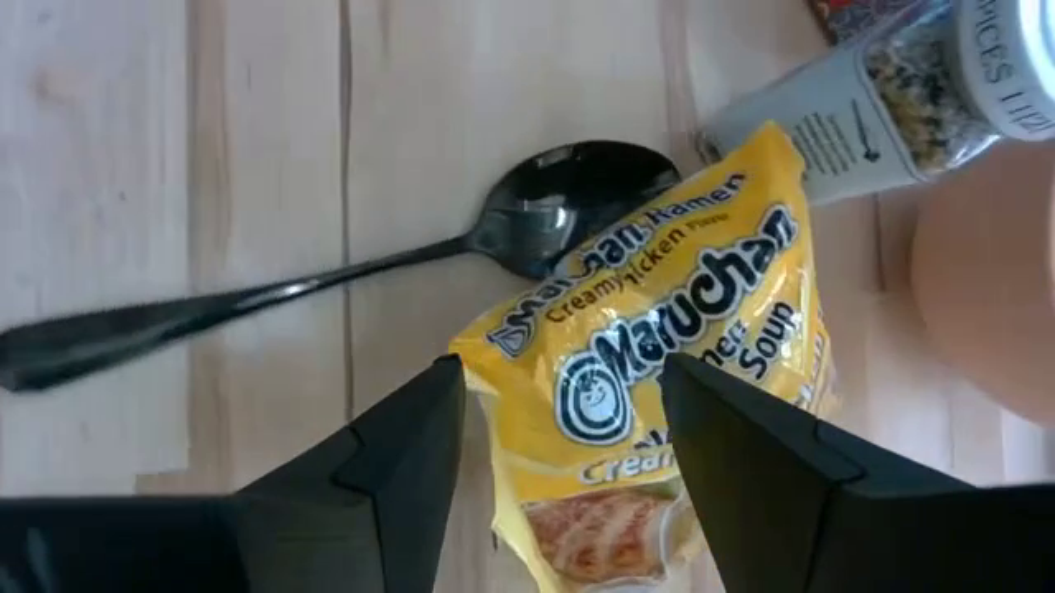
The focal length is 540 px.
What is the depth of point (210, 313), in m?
0.157
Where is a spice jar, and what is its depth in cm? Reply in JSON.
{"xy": [935, 88], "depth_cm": 13.1}
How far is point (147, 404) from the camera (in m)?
0.152
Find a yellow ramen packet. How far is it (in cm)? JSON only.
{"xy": [689, 282], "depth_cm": 14.8}
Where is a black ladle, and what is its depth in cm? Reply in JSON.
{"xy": [584, 182], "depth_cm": 17.7}
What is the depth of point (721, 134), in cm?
19.7
